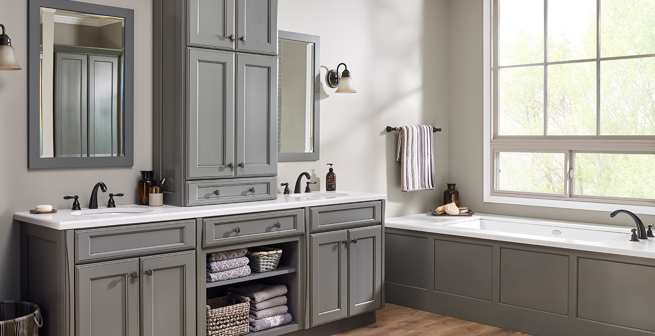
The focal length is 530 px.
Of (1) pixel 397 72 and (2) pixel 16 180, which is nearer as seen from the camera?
(2) pixel 16 180

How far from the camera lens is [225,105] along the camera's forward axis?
304 cm

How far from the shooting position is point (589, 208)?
4.32 meters

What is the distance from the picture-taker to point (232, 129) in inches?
121

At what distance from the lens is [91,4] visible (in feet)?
9.37

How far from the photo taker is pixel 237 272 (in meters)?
3.00

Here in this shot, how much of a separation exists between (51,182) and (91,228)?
1.84ft

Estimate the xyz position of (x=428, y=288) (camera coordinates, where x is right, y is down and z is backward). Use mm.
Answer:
(787, 943, -4141)

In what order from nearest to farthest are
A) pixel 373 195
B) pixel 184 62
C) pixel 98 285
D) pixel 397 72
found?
pixel 98 285 → pixel 184 62 → pixel 373 195 → pixel 397 72

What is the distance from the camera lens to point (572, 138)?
14.6 feet

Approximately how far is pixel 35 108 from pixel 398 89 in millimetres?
2912

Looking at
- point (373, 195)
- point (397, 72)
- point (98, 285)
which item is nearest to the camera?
point (98, 285)

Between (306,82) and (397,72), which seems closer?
(306,82)

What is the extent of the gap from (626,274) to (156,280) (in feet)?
9.01

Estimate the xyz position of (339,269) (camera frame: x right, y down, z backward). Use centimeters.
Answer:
(8, 67, -348)

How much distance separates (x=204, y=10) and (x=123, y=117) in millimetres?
758

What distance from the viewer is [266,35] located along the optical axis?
10.6 feet

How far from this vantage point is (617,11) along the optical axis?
4227 millimetres

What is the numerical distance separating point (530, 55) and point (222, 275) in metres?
3.40

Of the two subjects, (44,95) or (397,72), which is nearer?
(44,95)

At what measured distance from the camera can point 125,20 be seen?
298 cm

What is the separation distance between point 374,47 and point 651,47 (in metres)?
2.14

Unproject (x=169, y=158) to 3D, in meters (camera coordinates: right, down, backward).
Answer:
(-0.90, -0.05, -3.01)
